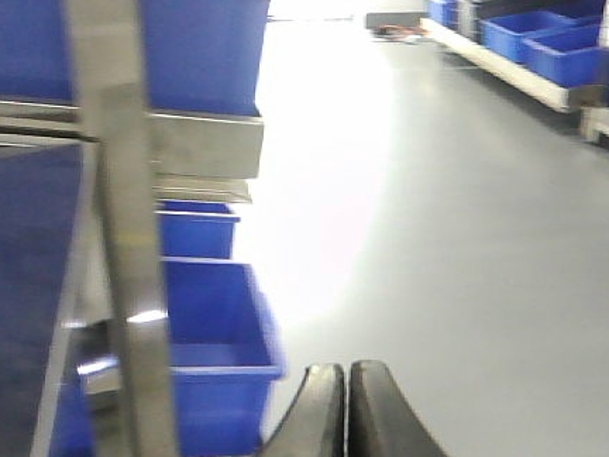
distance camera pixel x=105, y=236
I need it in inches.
30 in, roughly.

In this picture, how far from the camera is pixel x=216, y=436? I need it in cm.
Roughly 112 cm.

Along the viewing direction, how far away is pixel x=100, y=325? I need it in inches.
Looks like 28 in.

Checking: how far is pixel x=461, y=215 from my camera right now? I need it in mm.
2420 mm or so.

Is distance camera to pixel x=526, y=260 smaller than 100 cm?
Nope.

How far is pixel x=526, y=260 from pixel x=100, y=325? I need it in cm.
My estimate is 166 cm.

